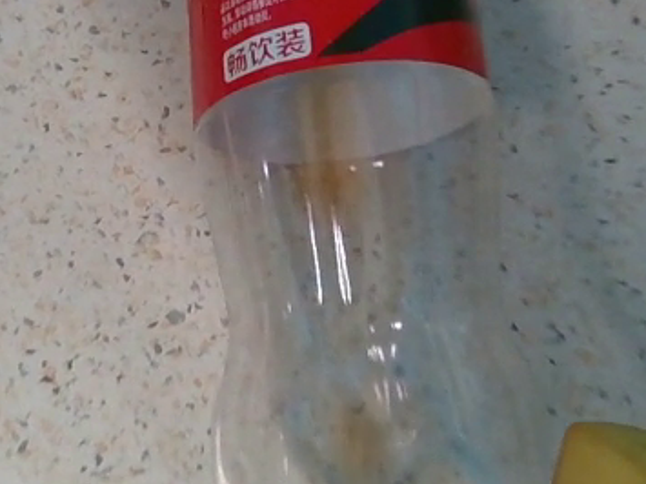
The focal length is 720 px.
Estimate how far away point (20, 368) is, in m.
0.199
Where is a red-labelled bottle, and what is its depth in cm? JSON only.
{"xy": [301, 8], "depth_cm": 14.4}
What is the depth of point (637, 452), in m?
0.079
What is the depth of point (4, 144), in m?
0.214
